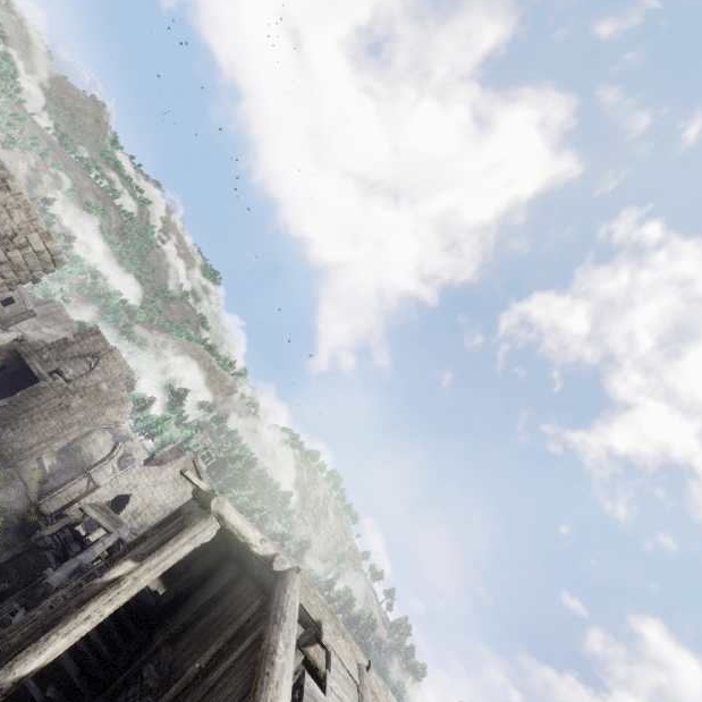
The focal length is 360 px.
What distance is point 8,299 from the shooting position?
122 feet

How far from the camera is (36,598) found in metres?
11.5

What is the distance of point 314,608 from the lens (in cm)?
792

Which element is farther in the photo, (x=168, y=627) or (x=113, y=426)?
(x=113, y=426)

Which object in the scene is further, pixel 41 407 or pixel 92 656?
pixel 41 407

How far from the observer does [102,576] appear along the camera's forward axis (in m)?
8.37

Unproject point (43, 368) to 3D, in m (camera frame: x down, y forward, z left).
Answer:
(1.50, 31.62, 26.59)

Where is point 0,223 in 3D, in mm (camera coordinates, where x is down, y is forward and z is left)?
(-4392, 12707, 12161)

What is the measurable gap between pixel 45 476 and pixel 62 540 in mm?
13268

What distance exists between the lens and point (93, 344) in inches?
1332

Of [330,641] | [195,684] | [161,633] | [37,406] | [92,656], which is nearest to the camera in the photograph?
[195,684]

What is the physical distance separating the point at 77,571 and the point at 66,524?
12.1 meters

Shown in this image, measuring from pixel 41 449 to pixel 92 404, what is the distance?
4850 millimetres

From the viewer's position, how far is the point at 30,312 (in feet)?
118

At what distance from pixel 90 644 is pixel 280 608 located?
6.79 m

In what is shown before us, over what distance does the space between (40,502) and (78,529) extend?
372cm

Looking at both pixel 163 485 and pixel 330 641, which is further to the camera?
pixel 163 485

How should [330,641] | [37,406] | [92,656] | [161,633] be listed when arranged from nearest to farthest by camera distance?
[330,641]
[92,656]
[161,633]
[37,406]

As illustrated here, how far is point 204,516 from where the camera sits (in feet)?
25.6

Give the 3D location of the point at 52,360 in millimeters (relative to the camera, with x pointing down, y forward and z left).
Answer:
(822, 32066, 26184)

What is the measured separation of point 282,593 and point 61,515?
32679 millimetres

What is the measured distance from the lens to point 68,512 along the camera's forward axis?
29929mm

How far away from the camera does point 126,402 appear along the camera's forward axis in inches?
1340
